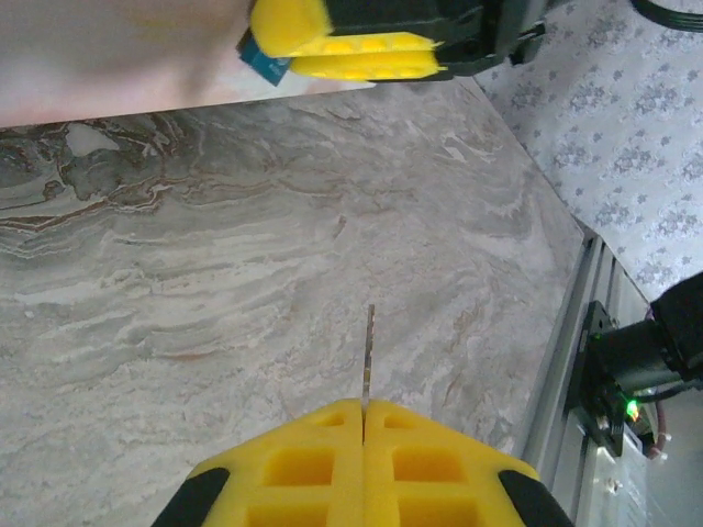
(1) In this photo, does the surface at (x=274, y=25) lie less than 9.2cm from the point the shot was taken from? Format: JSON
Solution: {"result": false}
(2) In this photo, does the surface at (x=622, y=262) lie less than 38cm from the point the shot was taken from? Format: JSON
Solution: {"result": false}
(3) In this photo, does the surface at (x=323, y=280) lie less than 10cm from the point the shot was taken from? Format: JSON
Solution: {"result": false}
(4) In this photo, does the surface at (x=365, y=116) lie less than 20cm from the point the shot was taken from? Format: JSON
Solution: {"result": false}
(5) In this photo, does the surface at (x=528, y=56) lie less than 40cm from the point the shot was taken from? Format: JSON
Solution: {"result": true}
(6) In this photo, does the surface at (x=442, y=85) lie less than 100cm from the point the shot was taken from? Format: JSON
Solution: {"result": true}
